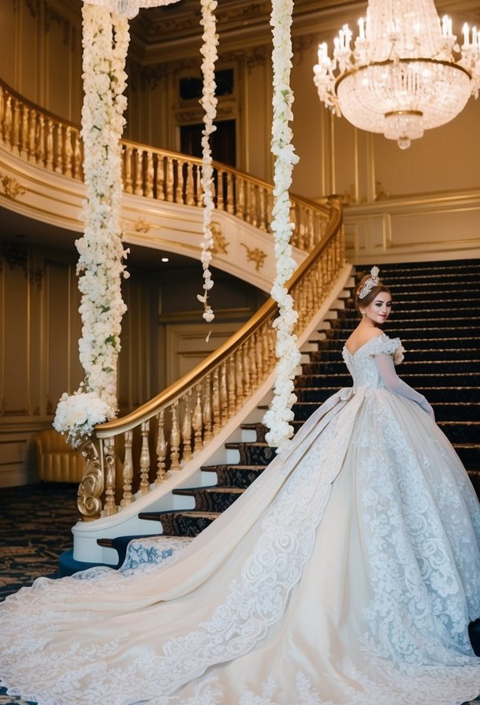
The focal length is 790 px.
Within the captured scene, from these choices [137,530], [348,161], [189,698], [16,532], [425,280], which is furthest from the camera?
[348,161]

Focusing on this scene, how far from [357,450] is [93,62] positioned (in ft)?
11.0

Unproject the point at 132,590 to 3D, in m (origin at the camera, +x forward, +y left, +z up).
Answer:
(3.84, 0.51, -1.12)

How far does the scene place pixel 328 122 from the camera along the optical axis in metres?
12.1

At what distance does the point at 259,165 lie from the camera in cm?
1255

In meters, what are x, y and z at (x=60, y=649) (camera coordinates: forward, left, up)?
(3.36, 0.74, -1.22)

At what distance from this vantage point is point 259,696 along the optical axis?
9.27 feet

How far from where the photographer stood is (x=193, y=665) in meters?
3.03

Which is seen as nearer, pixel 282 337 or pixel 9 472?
pixel 282 337

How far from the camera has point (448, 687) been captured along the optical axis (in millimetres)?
3022

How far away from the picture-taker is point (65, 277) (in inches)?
456

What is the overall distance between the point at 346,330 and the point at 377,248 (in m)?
3.56

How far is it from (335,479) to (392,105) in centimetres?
468

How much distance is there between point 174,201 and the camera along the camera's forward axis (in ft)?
32.9

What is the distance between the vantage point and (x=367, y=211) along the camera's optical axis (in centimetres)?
1173

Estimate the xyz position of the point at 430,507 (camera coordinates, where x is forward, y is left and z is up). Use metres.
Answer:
(3.54, -0.85, -0.69)

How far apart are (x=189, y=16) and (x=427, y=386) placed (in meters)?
8.38

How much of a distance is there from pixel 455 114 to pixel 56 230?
15.8 ft

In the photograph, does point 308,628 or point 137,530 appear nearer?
point 308,628

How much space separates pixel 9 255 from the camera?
10.6m

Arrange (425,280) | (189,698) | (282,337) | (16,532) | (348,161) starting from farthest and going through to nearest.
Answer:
(348,161)
(425,280)
(16,532)
(282,337)
(189,698)

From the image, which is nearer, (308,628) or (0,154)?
(308,628)

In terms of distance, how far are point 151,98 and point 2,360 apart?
5.47 meters
